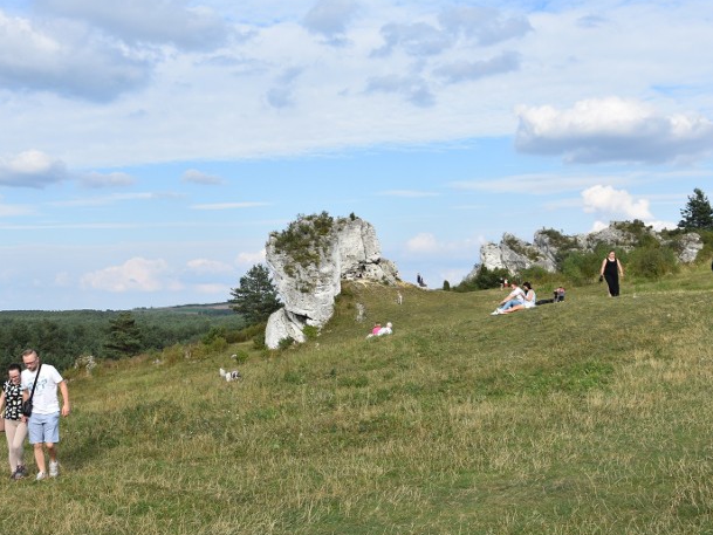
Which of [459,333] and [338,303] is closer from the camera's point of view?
[459,333]

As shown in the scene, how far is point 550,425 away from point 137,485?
6814mm

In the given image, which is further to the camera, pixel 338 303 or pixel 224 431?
pixel 338 303

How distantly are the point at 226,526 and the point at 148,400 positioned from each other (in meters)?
12.8

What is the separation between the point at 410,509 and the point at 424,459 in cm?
269

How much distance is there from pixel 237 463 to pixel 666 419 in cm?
703

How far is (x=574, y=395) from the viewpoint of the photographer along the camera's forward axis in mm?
15078

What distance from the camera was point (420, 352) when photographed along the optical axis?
2147cm

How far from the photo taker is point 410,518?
799 cm

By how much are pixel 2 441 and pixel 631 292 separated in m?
26.9

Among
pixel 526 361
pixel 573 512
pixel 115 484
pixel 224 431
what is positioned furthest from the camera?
pixel 526 361

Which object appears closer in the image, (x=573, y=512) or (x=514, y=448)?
(x=573, y=512)

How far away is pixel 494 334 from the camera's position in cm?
2215

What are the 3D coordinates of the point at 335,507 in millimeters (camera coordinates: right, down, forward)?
(-249, 2825, 8647)

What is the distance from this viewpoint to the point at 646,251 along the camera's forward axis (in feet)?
138

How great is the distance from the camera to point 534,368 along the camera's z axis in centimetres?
1759

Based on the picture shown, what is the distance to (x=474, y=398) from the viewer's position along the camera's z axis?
15.7m

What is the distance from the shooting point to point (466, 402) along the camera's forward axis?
15256 millimetres

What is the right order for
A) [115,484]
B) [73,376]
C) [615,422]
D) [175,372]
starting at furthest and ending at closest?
[73,376] → [175,372] → [615,422] → [115,484]

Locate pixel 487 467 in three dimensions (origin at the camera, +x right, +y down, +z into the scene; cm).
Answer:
(180, 275, 1011)

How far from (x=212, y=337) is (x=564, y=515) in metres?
41.4

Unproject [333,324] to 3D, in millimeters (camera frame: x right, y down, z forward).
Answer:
(-1258, 3083, 39341)

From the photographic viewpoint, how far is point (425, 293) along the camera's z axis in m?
46.7
